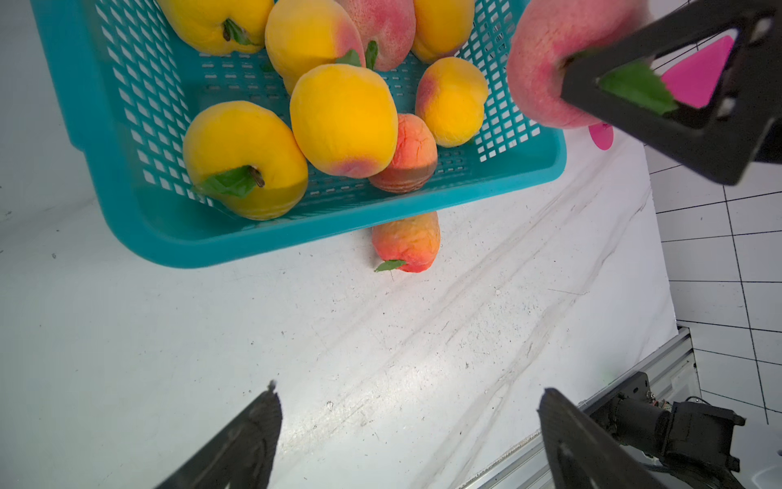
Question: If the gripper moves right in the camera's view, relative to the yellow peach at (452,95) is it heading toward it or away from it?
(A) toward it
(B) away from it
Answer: A

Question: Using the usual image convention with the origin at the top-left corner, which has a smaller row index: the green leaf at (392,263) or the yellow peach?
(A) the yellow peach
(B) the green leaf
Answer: A

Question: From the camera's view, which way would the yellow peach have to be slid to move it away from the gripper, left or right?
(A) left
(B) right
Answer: B

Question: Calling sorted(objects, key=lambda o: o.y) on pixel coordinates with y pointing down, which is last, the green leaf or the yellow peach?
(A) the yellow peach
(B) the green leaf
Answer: B

